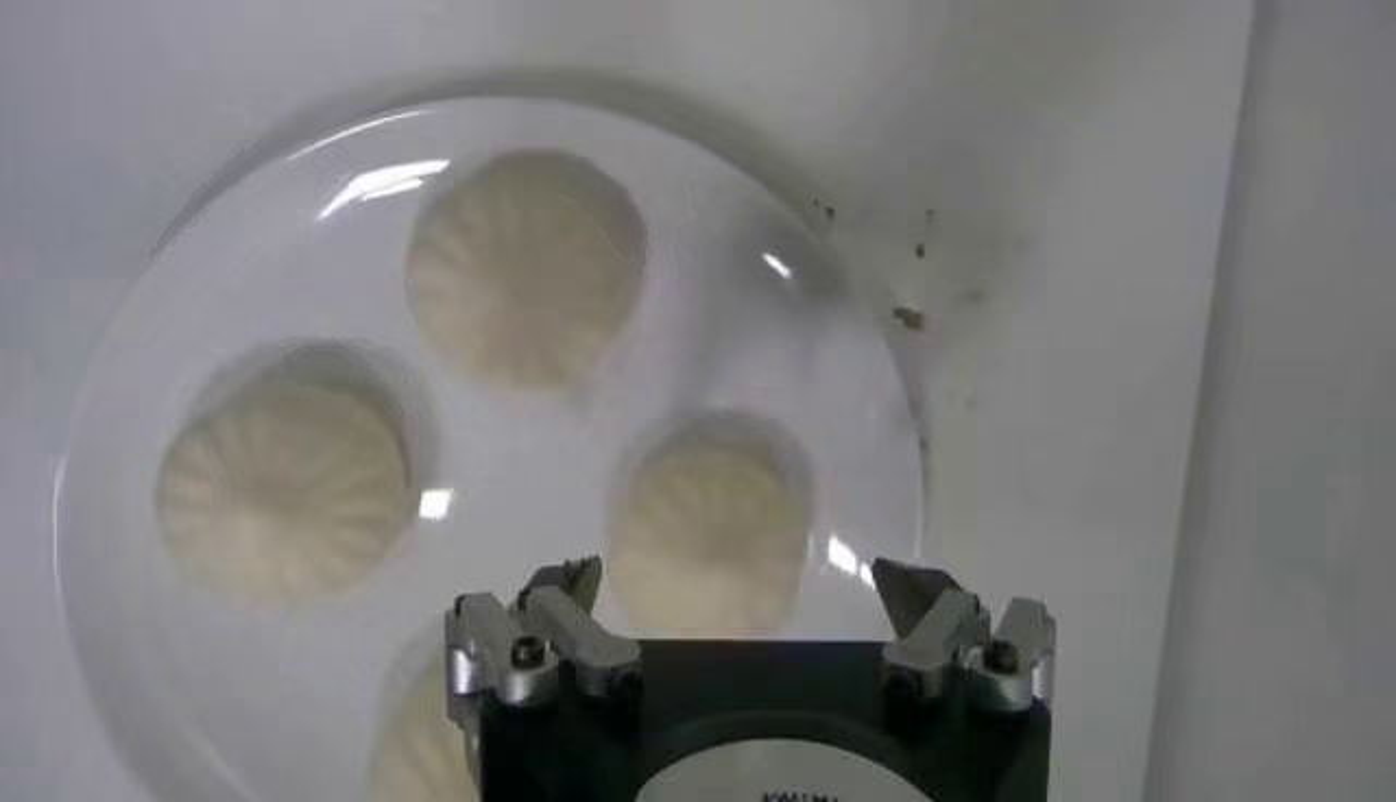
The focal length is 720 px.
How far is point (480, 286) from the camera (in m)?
0.277
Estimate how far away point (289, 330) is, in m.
0.262
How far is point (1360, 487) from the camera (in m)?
0.287
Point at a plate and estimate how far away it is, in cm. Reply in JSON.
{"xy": [131, 393], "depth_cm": 24.6}
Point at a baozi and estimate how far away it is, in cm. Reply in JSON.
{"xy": [707, 524], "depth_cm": 30.2}
